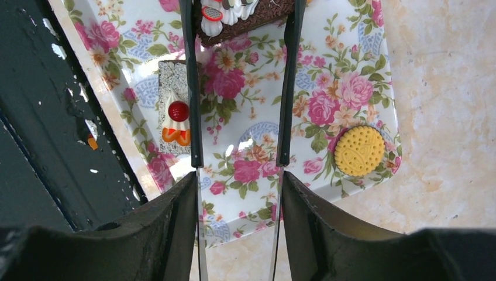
If something struck the floral tray near (130, 31) on its left as seen in the photo, would the floral tray near (130, 31) move toward the edge or the middle of the frame?
The middle.

Ignoring the half of the frame that the part of the floral tray near (130, 31) is missing from, which half remains to look at, right or left?
Left.

